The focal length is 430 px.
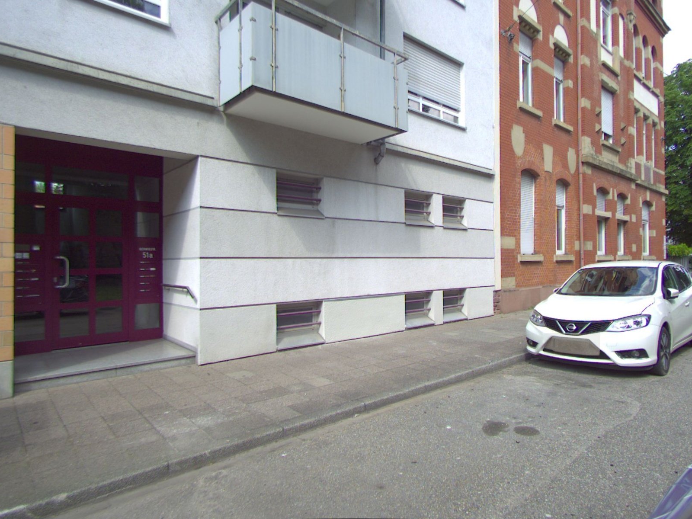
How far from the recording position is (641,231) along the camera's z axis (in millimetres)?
18489

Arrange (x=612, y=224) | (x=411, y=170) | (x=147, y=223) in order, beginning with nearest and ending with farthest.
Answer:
(x=147, y=223) < (x=411, y=170) < (x=612, y=224)

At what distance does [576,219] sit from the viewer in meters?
14.0

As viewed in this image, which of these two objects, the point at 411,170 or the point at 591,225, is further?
the point at 591,225

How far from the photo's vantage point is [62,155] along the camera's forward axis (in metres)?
6.29

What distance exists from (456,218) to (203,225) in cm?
617

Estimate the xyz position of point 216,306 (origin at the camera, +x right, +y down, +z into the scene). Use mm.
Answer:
(-1823, 646, 6126)

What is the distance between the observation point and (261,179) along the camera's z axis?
661 centimetres

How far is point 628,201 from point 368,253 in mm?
14513

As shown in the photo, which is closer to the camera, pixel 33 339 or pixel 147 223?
pixel 33 339

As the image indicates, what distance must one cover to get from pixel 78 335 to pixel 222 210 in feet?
11.8

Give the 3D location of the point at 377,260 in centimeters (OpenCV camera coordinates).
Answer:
(61, 2, 817)

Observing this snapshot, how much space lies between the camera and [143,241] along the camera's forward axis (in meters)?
6.99

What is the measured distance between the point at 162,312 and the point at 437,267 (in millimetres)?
5551

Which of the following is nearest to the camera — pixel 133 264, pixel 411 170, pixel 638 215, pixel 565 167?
pixel 133 264

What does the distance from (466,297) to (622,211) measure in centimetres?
1100

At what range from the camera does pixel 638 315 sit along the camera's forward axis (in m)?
5.50

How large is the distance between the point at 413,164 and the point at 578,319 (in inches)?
174

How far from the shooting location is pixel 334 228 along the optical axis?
295 inches

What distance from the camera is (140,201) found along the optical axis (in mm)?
6957

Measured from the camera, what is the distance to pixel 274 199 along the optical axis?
6.74m

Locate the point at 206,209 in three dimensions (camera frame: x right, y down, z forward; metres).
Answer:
(-1.95, -0.68, 6.05)
